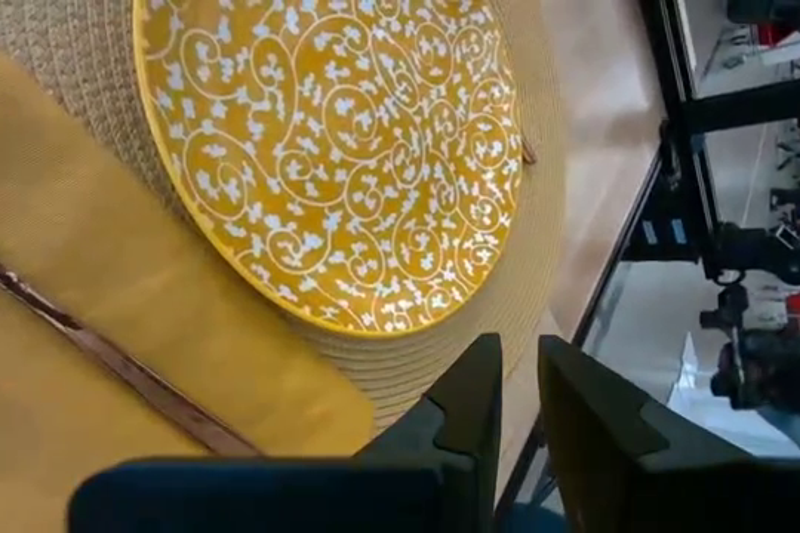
Operator: What advance is still needed to bring the fingertips level with the plate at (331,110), in inches?
Robot: The plate: 5.1 in.
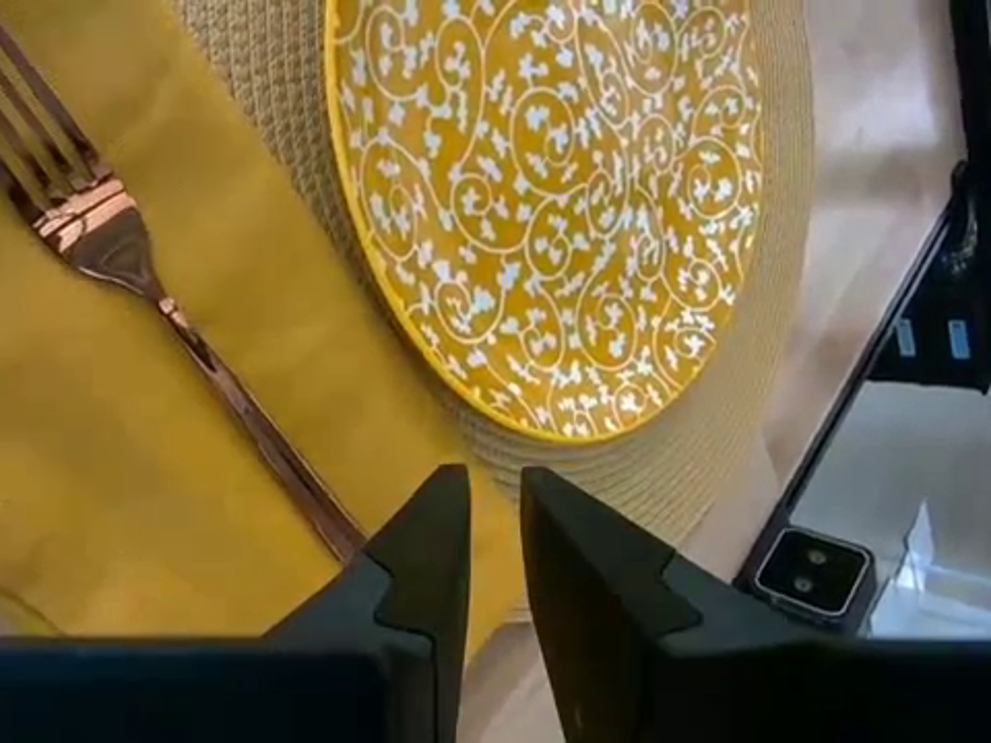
Operator: What advance is still needed to bring the fingertips level with the fork, in inches?
Robot: The fork: 1.8 in.
